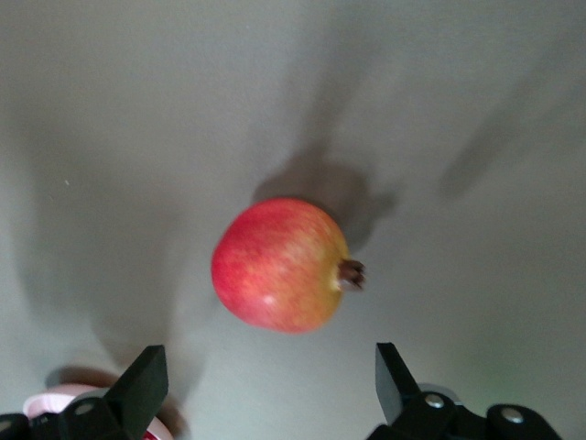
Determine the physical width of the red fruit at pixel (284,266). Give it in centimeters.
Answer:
7.2 cm
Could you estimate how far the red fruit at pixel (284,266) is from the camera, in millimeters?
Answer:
170 mm
